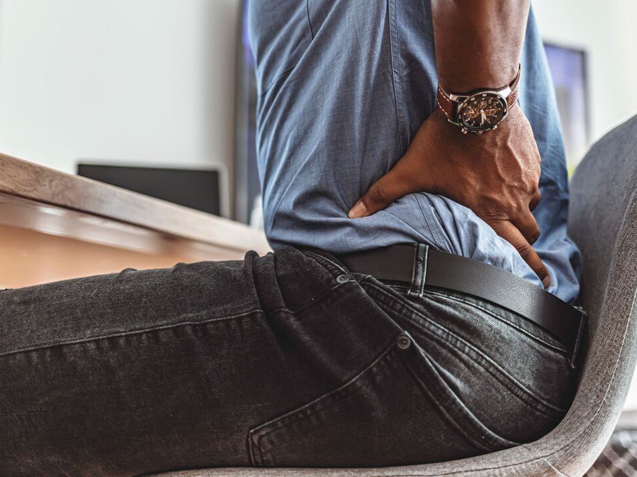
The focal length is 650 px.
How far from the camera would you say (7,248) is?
0.94 meters

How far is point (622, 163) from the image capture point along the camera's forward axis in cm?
59

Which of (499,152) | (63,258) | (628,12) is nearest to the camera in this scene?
(499,152)

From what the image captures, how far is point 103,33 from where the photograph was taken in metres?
2.05

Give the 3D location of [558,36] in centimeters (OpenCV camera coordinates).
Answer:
(113, -95, 303)

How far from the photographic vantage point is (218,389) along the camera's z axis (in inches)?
17.5

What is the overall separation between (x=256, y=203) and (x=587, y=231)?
1.57 meters

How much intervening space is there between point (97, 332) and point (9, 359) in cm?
7

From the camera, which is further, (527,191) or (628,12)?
(628,12)

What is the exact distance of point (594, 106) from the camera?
308 centimetres

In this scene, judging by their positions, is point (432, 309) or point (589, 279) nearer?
point (432, 309)

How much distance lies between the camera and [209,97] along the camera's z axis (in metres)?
2.23

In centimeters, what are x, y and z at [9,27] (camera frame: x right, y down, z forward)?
(-86, -59, 185)

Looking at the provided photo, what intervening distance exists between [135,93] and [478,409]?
6.18 ft

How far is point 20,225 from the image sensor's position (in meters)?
0.77

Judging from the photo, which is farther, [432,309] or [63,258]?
[63,258]

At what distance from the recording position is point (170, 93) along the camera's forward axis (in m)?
2.17

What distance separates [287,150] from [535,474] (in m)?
0.32

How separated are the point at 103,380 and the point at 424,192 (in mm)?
281

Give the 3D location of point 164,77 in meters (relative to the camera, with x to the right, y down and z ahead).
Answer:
(-0.50, -0.53, 2.17)

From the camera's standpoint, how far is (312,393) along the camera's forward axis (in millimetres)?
444

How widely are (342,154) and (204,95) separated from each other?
178cm

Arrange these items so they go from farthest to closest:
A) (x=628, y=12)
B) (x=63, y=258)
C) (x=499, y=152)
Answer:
(x=628, y=12), (x=63, y=258), (x=499, y=152)
